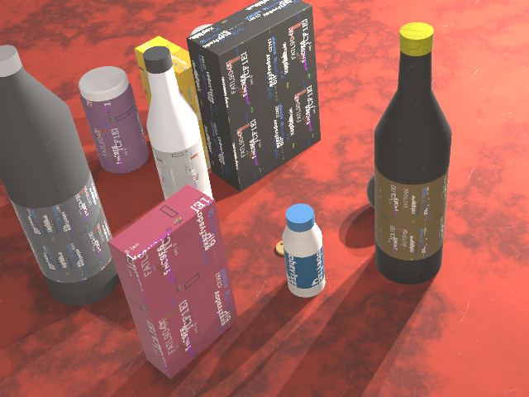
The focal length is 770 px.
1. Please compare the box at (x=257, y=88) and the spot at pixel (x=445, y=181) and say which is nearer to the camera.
The spot at pixel (x=445, y=181).
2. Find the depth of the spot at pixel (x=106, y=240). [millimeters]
Approx. 865 mm.
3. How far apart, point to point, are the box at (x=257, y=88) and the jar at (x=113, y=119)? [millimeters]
Approx. 197 mm.
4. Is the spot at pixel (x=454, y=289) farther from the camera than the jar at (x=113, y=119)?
No.
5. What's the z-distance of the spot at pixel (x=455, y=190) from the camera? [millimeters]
Approx. 968 mm.
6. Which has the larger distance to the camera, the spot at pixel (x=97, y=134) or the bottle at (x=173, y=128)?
The spot at pixel (x=97, y=134).
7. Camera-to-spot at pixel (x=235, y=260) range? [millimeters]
Approx. 918 mm.
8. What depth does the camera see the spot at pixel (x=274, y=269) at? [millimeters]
Approx. 901 mm.
